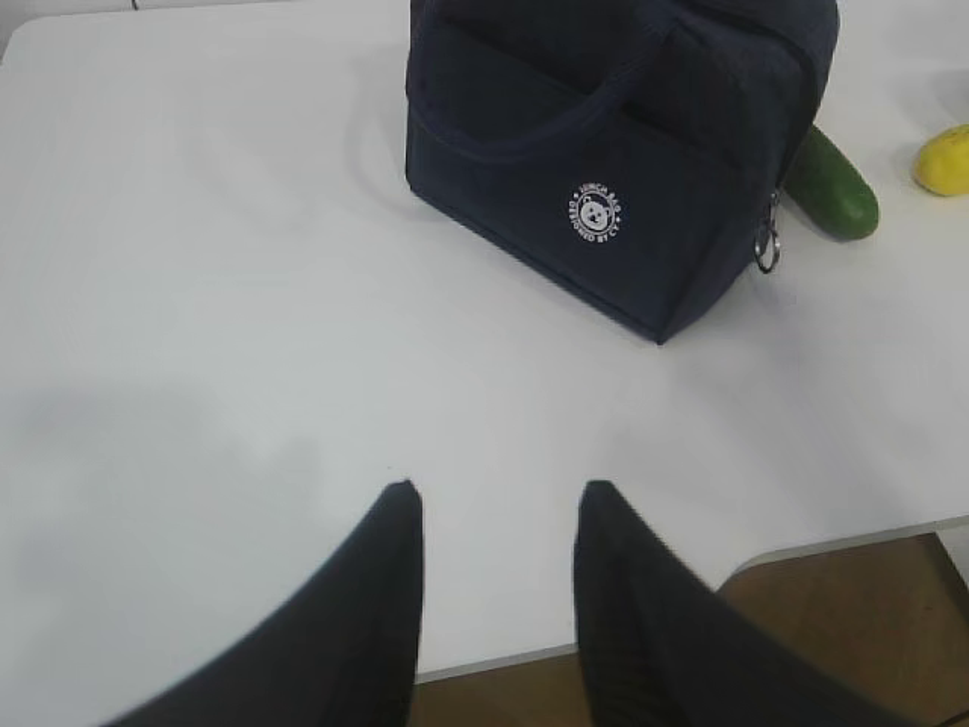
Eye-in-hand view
**Question:** Would you say the lunch bag located at (613, 140) is left or right of the gripper? Tell me briefly.
**Answer:** Looks like right.

**Question:** How much should the hand move up or down, in its own frame, to line up with the lunch bag located at (613, 140), in millimeters? Roughly is fine. Tell me briefly.
**Answer:** Just 35 mm up.

**Question:** fingertips to the lunch bag located at (613, 140), forward component along the tool axis only, in millimeters? Roughly is fine. Tell me briefly.
**Answer:** 285 mm.

